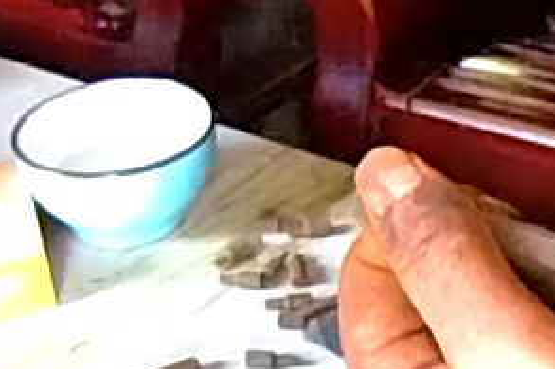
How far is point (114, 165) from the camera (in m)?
0.75
